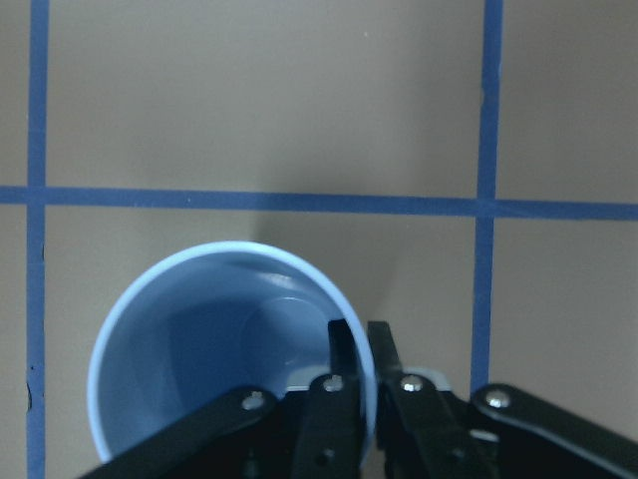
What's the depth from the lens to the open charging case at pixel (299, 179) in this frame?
I can't see the open charging case here.
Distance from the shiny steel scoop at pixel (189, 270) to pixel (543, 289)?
No shiny steel scoop in view, so I can't say.
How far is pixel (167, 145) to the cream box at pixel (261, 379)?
I can't spot any cream box.
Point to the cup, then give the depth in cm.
(200, 340), 19.4 cm
